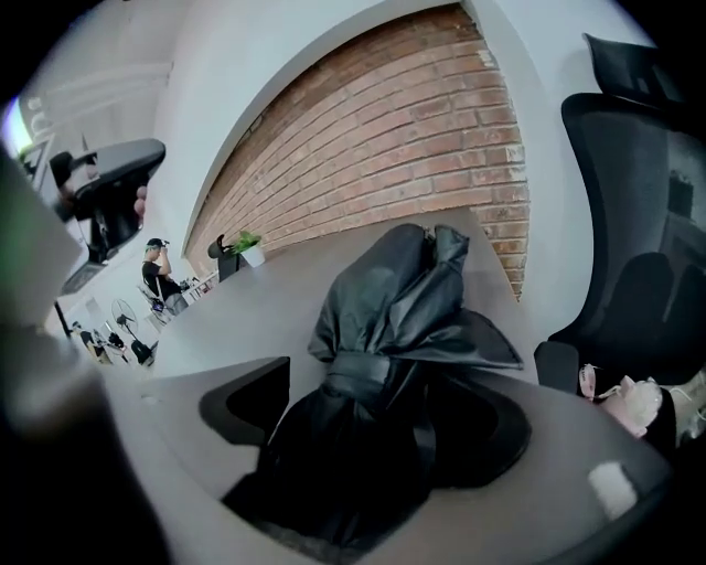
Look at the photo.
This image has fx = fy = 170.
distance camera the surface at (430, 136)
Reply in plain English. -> The picture puts the surface at (430, 136) at a depth of 380 mm.
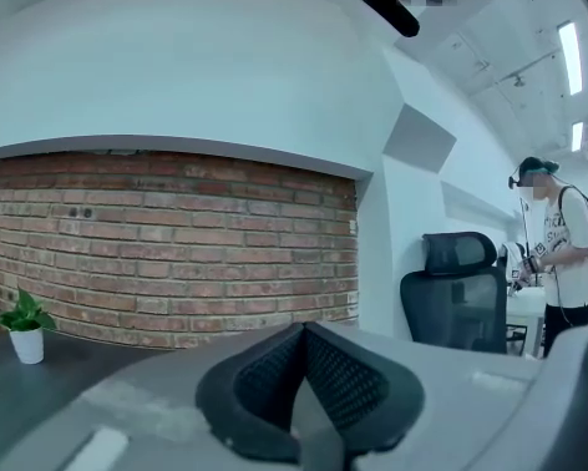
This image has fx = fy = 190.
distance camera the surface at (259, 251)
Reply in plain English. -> The picture puts the surface at (259, 251) at a depth of 641 mm.
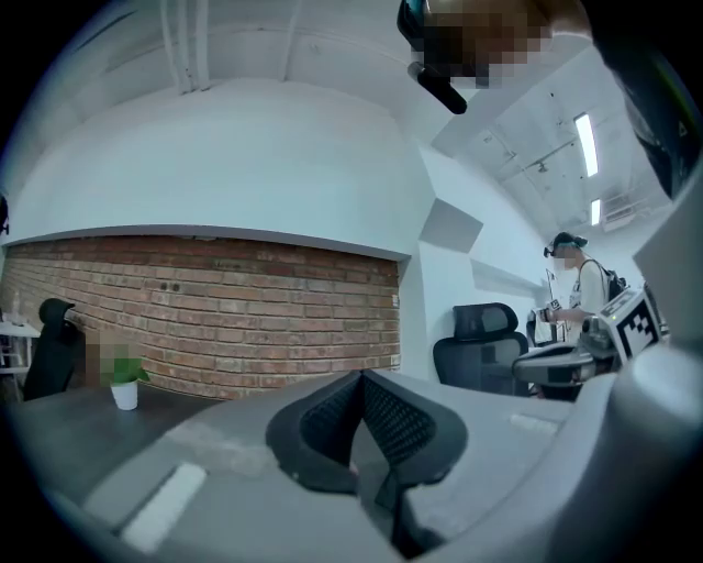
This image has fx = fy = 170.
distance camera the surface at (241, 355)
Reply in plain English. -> The picture puts the surface at (241, 355) at a depth of 536 mm.
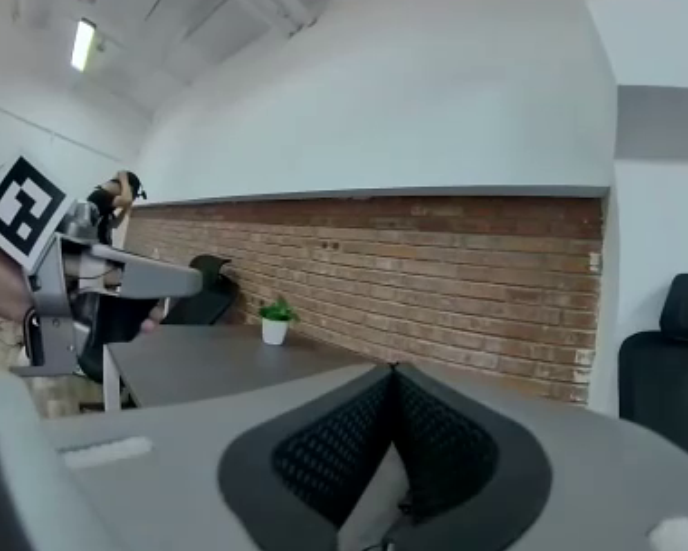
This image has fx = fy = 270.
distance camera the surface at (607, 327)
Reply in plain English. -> The picture puts the surface at (607, 327) at a depth of 539 mm.
